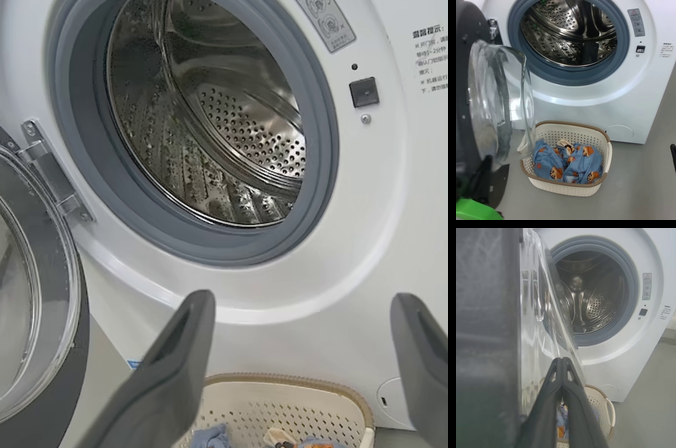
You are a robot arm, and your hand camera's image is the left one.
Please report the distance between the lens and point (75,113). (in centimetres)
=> Roughly 52 cm.
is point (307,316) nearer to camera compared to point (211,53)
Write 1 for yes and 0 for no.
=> 1
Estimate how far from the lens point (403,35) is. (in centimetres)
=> Roughly 30 cm.
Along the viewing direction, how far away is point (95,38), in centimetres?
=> Roughly 50 cm.
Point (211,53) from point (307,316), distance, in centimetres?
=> Roughly 46 cm.
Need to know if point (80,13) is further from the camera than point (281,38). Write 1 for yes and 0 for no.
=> 1
